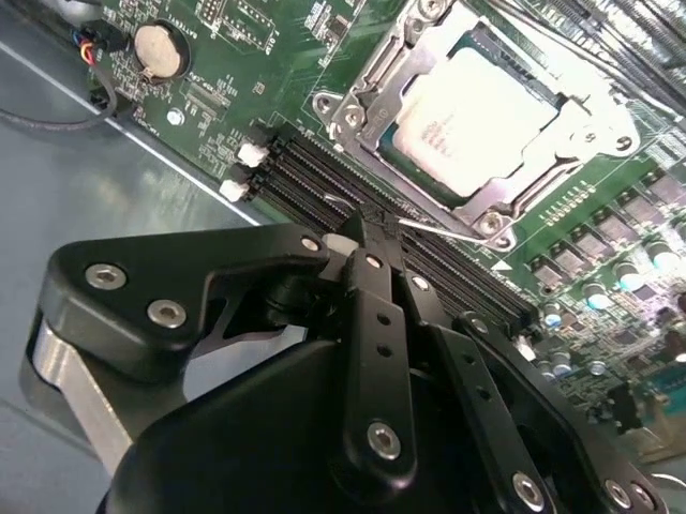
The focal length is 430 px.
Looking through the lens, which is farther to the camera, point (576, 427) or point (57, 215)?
point (57, 215)

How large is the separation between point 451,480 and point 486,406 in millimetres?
16

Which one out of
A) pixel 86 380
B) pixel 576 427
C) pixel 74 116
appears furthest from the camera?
pixel 74 116

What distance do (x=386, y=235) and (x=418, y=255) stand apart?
5.4cm

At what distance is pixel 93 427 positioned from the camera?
0.217 feet

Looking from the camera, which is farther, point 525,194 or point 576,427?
point 525,194

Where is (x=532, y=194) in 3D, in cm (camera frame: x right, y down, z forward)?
(7.3, -2.3, 16.1)

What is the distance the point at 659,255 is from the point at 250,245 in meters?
0.153

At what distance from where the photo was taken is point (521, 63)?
0.139 meters

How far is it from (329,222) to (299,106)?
2.08 inches

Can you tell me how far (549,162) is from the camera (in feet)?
0.498

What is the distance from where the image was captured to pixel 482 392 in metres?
0.085

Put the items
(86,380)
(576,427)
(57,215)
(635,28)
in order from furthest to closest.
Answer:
(57,215) → (635,28) → (576,427) → (86,380)

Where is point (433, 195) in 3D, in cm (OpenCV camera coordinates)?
(3.8, -2.4, 17.3)

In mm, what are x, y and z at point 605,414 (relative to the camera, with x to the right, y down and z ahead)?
(134, 81, 214)

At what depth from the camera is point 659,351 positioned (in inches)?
7.50

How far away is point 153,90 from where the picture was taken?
0.605 feet

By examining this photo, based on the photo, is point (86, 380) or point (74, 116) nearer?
point (86, 380)

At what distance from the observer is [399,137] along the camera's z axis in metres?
0.160

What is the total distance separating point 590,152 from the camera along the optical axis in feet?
0.486

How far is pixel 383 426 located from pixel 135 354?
0.040 metres

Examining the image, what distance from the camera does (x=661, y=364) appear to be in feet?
0.638

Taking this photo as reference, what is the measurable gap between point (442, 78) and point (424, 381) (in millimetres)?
104
